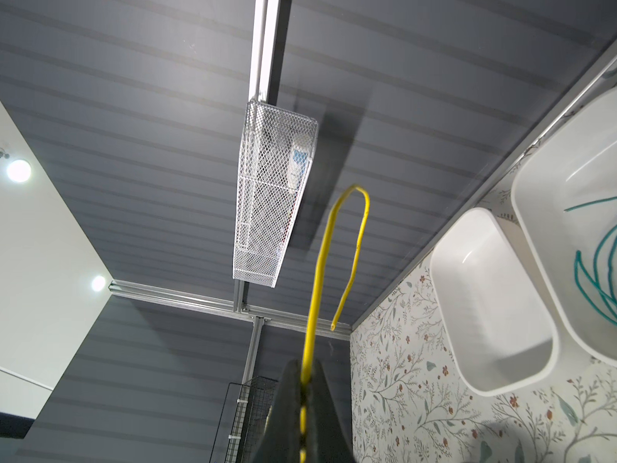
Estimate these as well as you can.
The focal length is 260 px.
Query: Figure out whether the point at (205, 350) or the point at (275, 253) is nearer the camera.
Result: The point at (275, 253)
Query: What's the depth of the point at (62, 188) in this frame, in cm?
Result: About 63.3cm
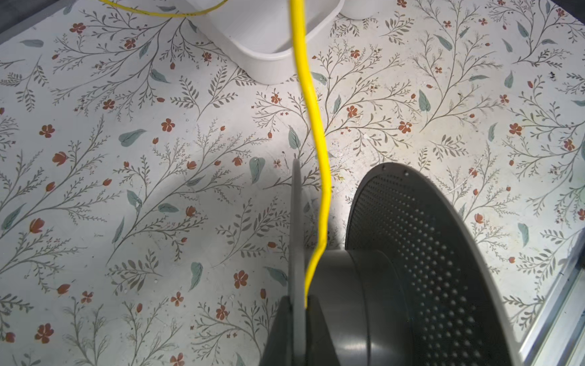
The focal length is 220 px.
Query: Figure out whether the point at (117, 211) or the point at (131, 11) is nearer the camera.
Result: The point at (117, 211)
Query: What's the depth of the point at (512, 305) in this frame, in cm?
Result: About 25.9cm
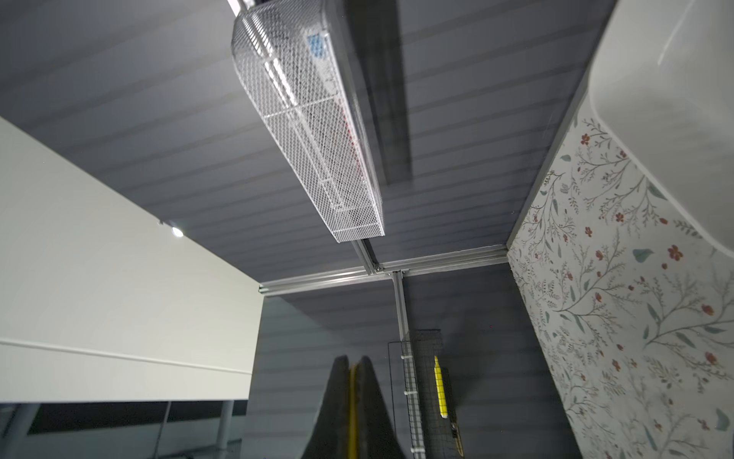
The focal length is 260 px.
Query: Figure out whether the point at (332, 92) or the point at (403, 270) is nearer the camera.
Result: The point at (332, 92)
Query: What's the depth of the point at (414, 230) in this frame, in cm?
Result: About 78.8cm
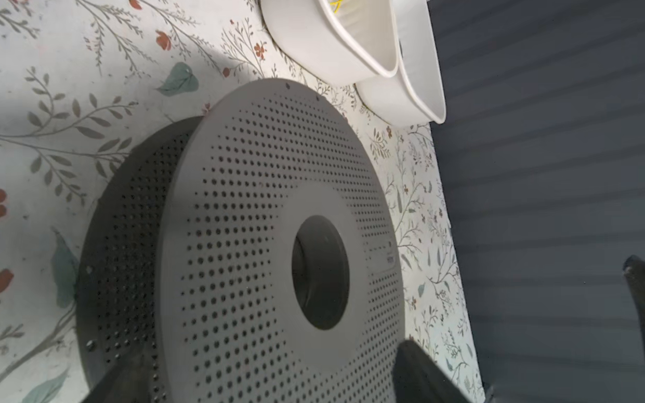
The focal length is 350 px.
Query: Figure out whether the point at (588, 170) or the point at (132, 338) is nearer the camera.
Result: The point at (132, 338)
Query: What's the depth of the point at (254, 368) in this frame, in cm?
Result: About 14.1cm
